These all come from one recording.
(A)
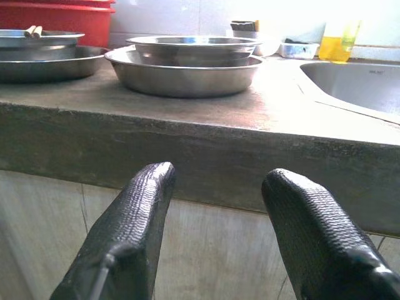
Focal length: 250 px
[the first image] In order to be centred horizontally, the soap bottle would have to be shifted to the left.
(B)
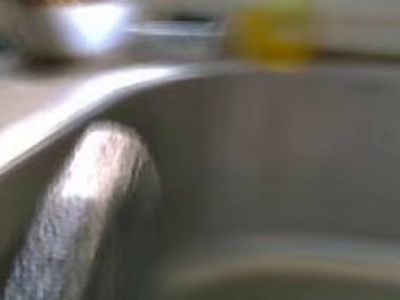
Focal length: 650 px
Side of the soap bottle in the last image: right.
